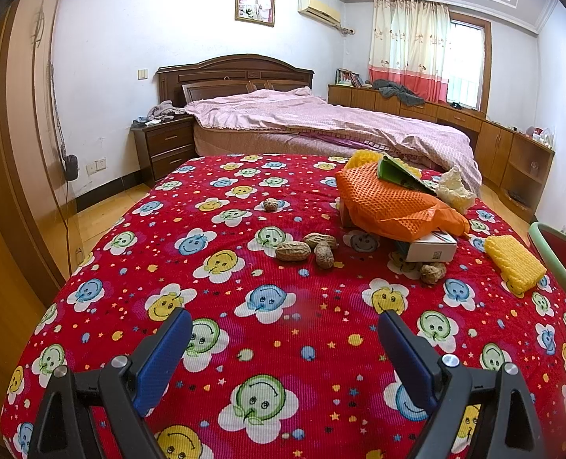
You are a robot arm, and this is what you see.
pixel (367, 331) camera depth - 5.4 inches
Euclidean pixel (329, 102)–pixel (482, 203) - 143.7 inches
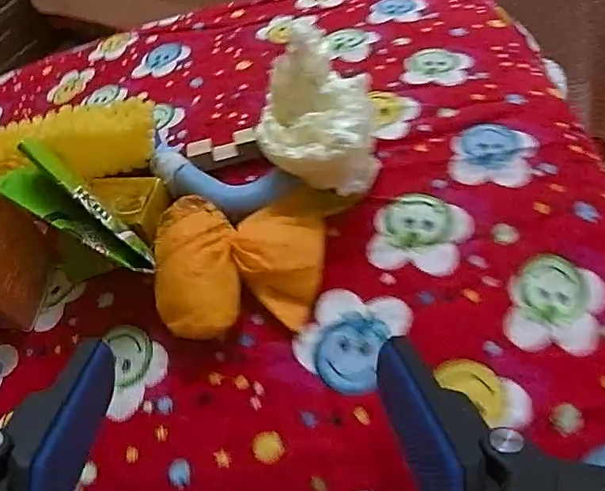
pixel (474, 198) camera depth - 7.3 inches
Euclidean pixel (387, 488)–pixel (150, 159) - 6.6 inches
